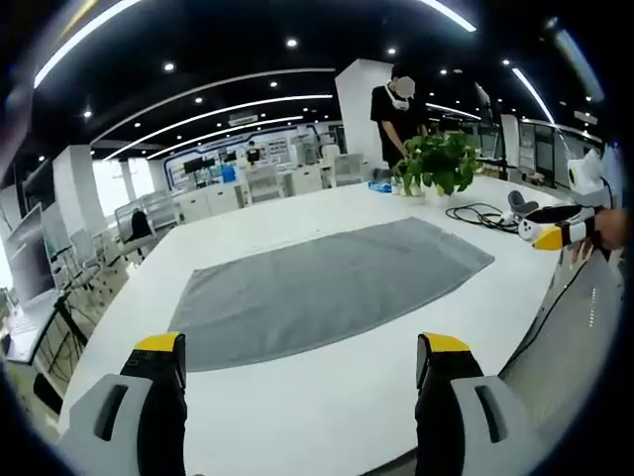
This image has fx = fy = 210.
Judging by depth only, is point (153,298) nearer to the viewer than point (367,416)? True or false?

False.

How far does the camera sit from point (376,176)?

The photo places point (376,176) at a depth of 101.7 centimeters.

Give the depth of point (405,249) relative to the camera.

Relative to the camera, point (405,249) sits at a depth of 47.2 centimeters.

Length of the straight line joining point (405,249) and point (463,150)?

Point (463,150) lies at a distance from point (405,249) of about 53.3 centimeters.

